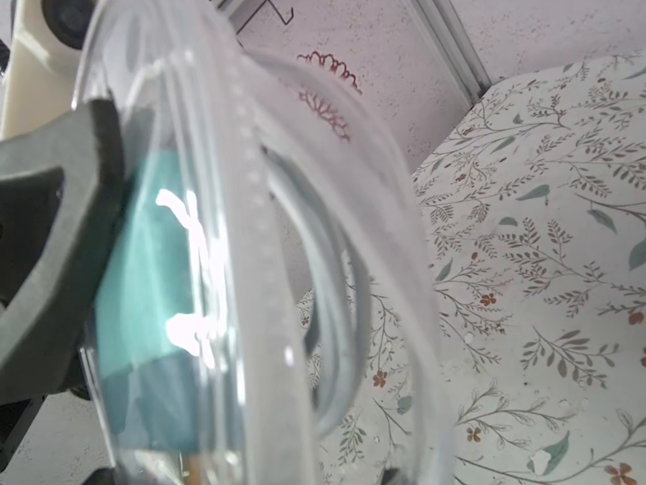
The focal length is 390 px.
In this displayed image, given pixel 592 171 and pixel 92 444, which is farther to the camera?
pixel 92 444

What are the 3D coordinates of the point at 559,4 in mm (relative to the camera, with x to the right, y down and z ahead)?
(292, -280, 585)

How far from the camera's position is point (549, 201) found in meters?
0.45

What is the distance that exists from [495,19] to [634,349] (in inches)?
20.13

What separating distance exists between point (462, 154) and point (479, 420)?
0.39 meters

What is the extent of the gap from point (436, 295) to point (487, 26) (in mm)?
440

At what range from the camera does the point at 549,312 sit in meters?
0.36

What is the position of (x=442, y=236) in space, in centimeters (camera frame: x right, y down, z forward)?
(14.1, -0.5, 51.8)

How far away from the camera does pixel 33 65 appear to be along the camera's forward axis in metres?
0.12

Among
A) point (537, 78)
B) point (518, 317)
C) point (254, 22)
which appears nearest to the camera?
point (518, 317)

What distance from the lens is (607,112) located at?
1.615ft

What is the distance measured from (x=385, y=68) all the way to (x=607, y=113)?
0.32 meters

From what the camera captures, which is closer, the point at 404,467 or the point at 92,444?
the point at 404,467

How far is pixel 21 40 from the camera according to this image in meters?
0.12

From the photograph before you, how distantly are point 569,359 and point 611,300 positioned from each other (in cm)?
5.5

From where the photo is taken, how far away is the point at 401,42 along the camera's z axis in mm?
699

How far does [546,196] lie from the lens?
46.0cm

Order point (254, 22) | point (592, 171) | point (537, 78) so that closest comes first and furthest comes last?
point (592, 171)
point (254, 22)
point (537, 78)

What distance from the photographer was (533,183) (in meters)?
0.49

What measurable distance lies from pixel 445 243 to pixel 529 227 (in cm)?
8.8

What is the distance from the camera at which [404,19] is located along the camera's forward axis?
0.69 m

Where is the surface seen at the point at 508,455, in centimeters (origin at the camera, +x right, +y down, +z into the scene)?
(13.1, 14.5, 30.2)

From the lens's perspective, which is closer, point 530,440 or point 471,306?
point 530,440
